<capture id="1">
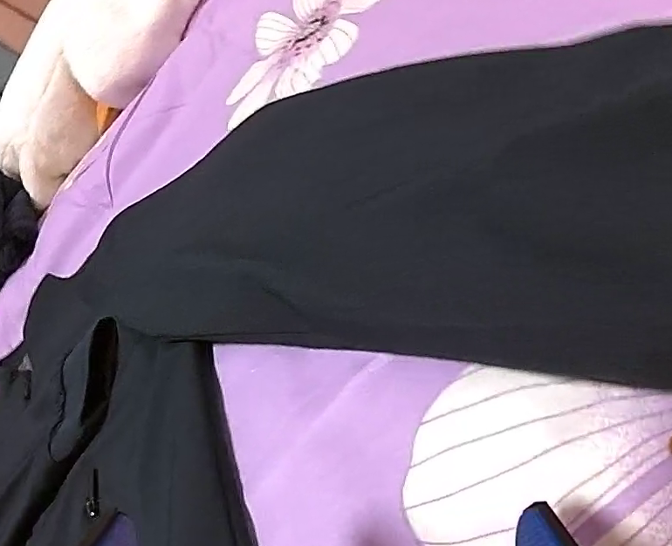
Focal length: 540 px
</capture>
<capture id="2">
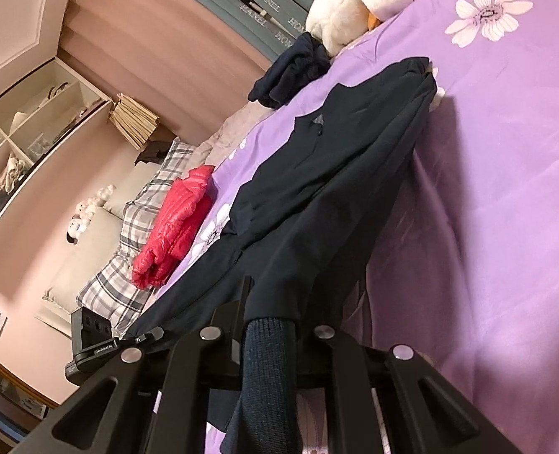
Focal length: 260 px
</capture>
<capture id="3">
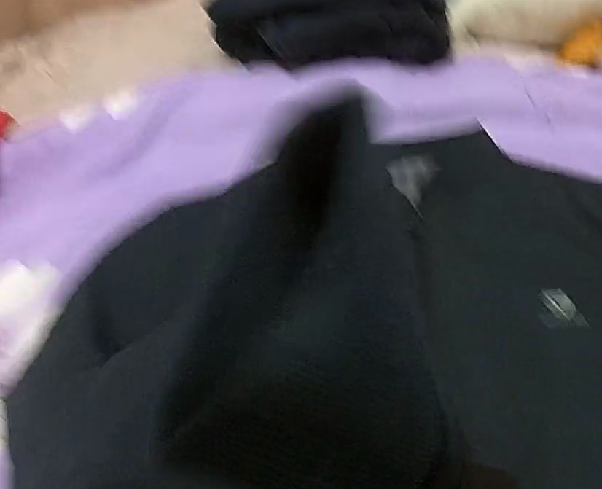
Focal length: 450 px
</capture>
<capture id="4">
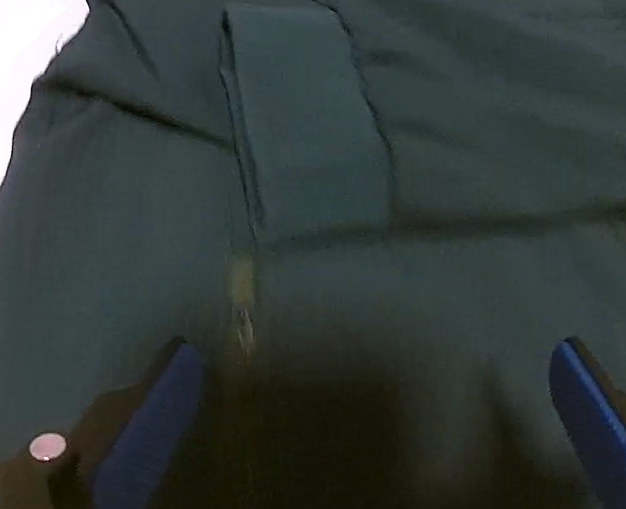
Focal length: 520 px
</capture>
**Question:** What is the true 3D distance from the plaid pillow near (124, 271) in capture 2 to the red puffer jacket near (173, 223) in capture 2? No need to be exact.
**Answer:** I'd say 425 millimetres.

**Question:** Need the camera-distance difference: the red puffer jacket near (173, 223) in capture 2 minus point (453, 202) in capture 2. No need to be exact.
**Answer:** Roughly 721 millimetres farther from the camera.

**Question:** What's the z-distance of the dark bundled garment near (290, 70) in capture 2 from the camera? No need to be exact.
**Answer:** About 656 millimetres from the camera.

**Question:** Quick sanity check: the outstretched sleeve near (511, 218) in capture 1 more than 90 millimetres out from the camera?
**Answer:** Yes

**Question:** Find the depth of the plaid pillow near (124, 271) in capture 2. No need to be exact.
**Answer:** Maybe 1049 millimetres.

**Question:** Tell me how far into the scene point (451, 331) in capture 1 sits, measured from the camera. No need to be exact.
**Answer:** Close to 155 millimetres.

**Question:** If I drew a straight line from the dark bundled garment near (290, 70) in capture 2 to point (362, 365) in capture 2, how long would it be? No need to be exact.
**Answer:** It's about 773 millimetres.

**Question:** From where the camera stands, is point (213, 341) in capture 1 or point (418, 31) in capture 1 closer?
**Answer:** Point (213, 341) in capture 1, it seems.

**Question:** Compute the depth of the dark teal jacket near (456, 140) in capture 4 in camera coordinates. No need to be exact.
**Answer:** 171 millimetres.

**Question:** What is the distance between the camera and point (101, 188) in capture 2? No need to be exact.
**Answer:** Close to 1570 millimetres.

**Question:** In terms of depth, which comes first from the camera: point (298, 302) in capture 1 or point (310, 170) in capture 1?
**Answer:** Point (298, 302) in capture 1 is closer.

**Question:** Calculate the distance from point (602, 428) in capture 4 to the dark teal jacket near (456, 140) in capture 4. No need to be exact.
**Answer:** approx 117 millimetres

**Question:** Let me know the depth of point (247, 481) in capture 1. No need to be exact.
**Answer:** About 199 millimetres.

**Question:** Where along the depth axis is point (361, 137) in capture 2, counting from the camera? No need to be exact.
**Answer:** Roughly 346 millimetres.

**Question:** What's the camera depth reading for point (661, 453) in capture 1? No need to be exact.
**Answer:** Roughly 104 millimetres.

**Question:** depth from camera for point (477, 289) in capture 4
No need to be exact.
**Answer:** About 169 millimetres from the camera.

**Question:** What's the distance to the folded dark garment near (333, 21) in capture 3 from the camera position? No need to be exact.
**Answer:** Maybe 463 millimetres.

